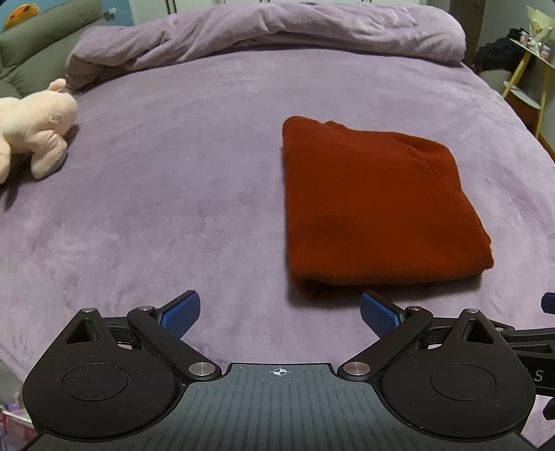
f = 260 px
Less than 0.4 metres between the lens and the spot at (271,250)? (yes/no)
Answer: Yes
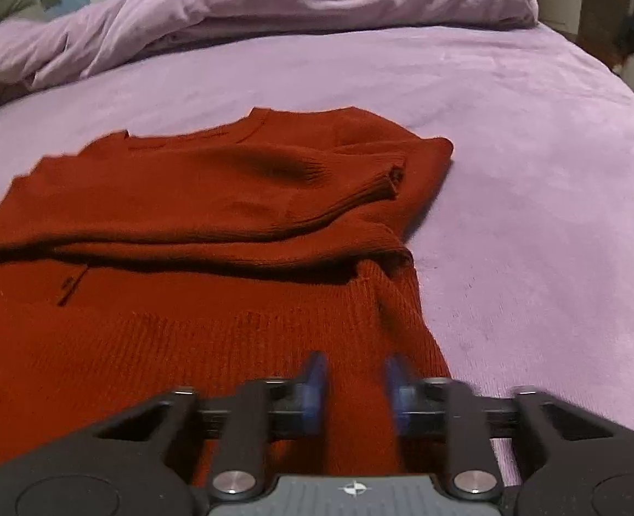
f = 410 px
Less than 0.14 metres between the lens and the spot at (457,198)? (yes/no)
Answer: No
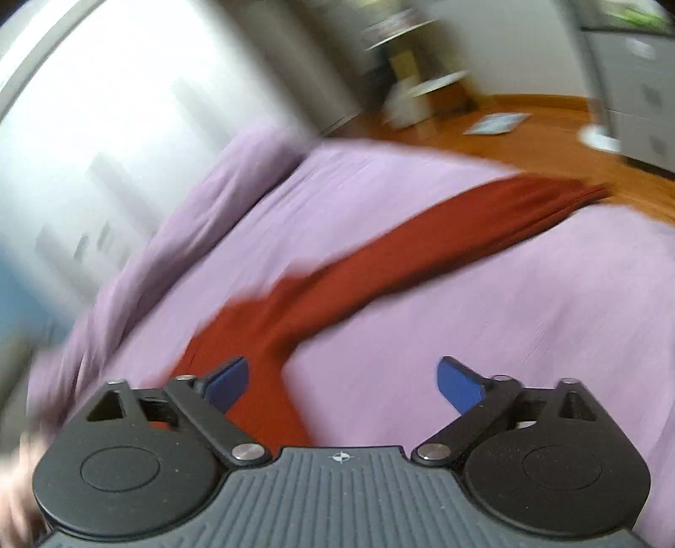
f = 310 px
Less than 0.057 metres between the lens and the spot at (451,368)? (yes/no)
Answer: No
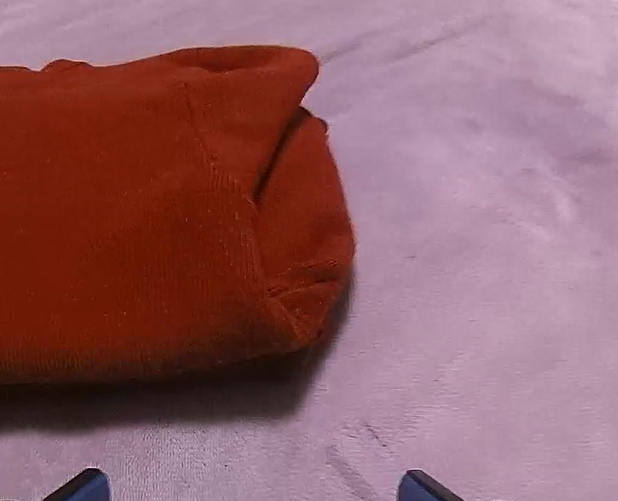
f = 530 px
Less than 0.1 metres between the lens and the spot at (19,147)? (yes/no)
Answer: No
